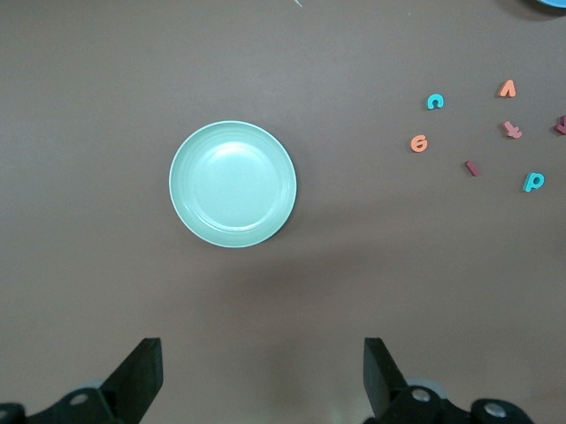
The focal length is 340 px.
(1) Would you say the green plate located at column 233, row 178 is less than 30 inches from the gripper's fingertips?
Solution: Yep
